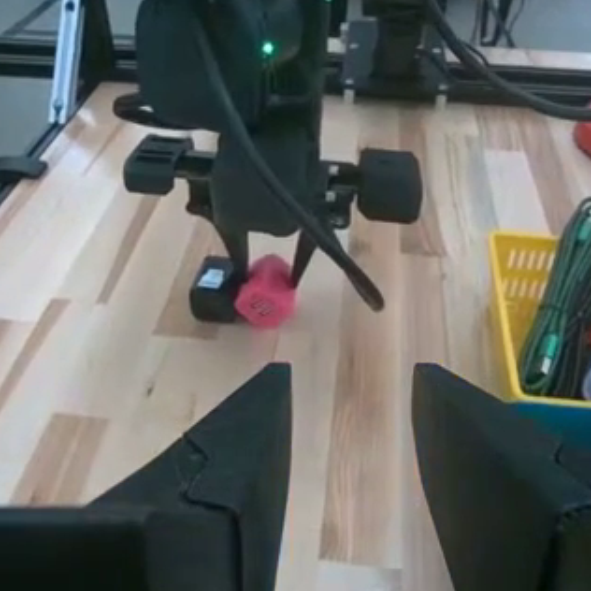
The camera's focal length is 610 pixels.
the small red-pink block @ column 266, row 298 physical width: 3.8 cm
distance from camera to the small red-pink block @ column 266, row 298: 42.4 cm
